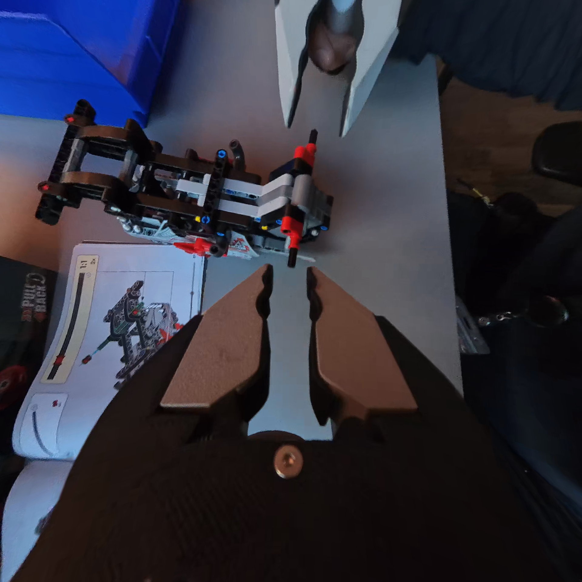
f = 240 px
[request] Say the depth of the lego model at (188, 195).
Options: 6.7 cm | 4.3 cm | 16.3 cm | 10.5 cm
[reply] 16.3 cm
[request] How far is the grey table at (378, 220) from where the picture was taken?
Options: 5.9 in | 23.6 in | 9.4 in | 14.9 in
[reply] 9.4 in
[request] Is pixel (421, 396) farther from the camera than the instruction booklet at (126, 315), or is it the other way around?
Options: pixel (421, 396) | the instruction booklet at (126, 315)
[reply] the instruction booklet at (126, 315)
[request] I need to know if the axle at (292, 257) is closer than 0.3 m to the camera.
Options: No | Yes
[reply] Yes
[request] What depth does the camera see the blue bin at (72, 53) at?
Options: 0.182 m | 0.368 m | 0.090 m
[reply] 0.182 m
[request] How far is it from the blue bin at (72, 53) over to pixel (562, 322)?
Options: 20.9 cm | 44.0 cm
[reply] 44.0 cm
